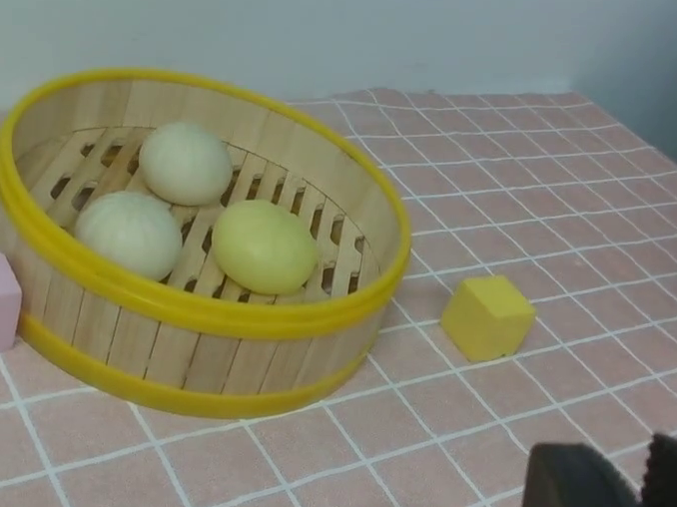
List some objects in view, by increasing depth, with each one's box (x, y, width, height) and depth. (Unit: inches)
white round bun: [74, 191, 109, 89]; 16.5 in
white round bun: [139, 121, 94, 86]; 19.4 in
yellow block: [440, 275, 95, 88]; 20.0 in

